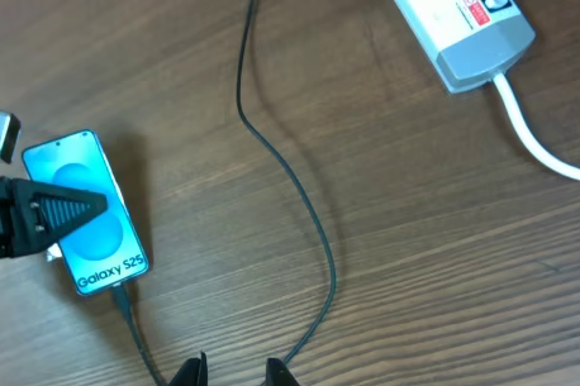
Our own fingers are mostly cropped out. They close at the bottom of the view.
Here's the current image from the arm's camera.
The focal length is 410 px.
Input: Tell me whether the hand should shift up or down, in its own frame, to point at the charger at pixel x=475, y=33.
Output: up
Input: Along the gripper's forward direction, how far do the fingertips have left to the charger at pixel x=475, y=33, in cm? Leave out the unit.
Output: 27.3
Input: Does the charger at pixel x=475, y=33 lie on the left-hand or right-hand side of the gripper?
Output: right
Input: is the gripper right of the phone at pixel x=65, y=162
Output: yes
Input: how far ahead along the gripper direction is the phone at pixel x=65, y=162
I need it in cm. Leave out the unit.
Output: 30.3
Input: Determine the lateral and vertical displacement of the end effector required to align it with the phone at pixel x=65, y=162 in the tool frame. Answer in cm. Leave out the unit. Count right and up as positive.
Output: (-16.1, -3.4)
